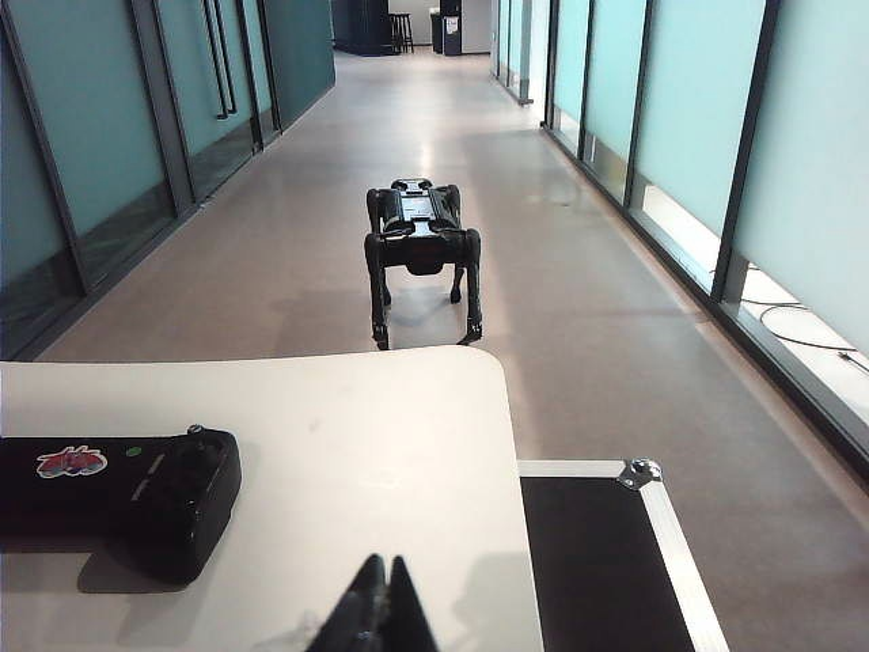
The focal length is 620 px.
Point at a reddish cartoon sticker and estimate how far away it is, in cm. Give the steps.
Pixel: (83, 461)
Endpoints: (38, 464), (106, 458)
Span in pixels = √((106 - 38)² + (464 - 458)²) = 68 px
True span ≈ 4.4 cm
Distance from the camera = focal length × true span / span in pixels = 620 × 4.4 / 68 = 40.1 cm
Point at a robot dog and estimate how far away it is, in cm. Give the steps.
Pixel: (417, 234)
Endpoints: (368, 266), (478, 259)
Span in pixels = √((478 - 368)² + (266 - 259)²) = 110 px
True span ≈ 29.1 cm
Distance from the camera = focal length × true span / span in pixels = 620 × 29.1 / 110 = 164.0 cm
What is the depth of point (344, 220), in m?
3.064
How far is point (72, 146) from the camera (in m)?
2.141
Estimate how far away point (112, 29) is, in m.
2.375
